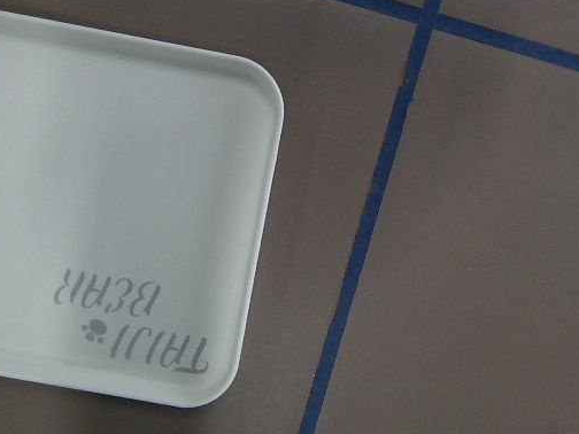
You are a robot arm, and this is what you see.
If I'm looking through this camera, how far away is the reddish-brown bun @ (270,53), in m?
I don't see a reddish-brown bun.
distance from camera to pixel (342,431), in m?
0.357m
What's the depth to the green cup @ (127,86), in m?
I don't see the green cup anywhere in the frame.
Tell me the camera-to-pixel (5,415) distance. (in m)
0.354m
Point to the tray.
(106,168)
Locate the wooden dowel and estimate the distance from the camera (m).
I don't see the wooden dowel anywhere in the frame.
